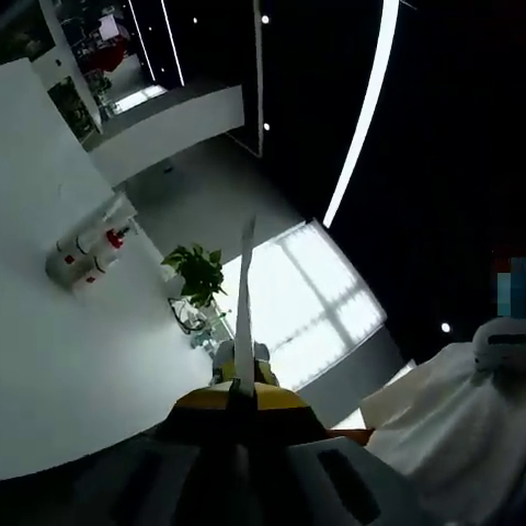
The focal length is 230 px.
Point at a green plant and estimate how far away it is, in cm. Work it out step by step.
Location: (198, 265)
Endpoints: (186, 248), (213, 293)
Apparent size = √((213 - 186)² + (293 - 248)²) = 52 px
Real size ≈ 30.5 cm
Depth = focal length × real size / apparent size = 230 × 30.5 / 52 = 134.9 cm
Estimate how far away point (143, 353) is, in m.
0.518
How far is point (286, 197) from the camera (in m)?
3.188
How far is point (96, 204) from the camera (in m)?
0.721
